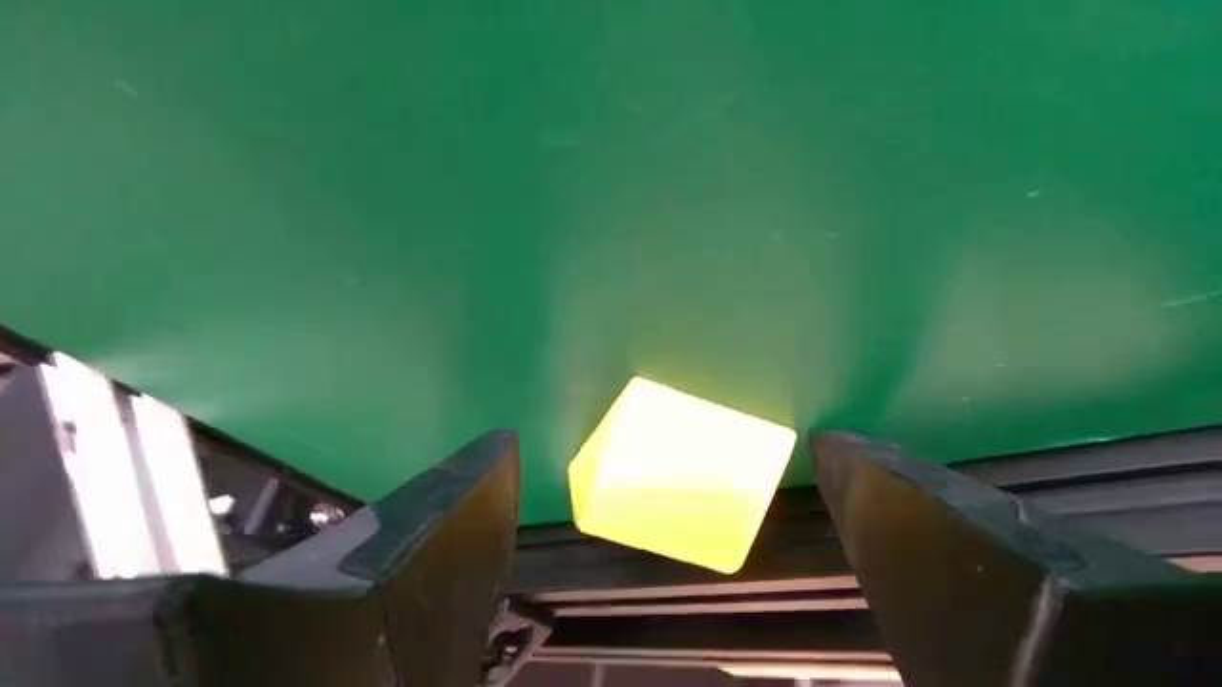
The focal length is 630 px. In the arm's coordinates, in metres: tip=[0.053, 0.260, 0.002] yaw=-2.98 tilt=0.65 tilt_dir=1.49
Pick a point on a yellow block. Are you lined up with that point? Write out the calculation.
Yellow block: at (682, 474)
Going straight down, the gripper lands at: (685, 452)
Error right in the picture ≈ 0.000 m
Error up in the picture ≈ 0.005 m, after correcting for the viewing angle (in raw pixels, the point is below the landing spot)
Picture right, in the arm's axes = (cos(yaw), sin(yaw)) = (cos(-2.98), sin(-2.98)) = (-0.987, -0.161)
Picture up, in the arm's axes = (-sin(yaw), cos(yaw)) = (0.161, -0.987)
Move = error right · picture right + error up · picture up = 0.000 · (-0.987, -0.161) + 0.005 · (0.161, -0.987) = (0.001, -0.005) m
Target = tip + move = (0.053, 0.260) + (0.001, -0.005) = (0.054, 0.255) m
Distance to move = √(0.001² + (-0.005)²) = 0.005 m
Lined up (within 0.02 m)? 0.005 < 0.02, so yes
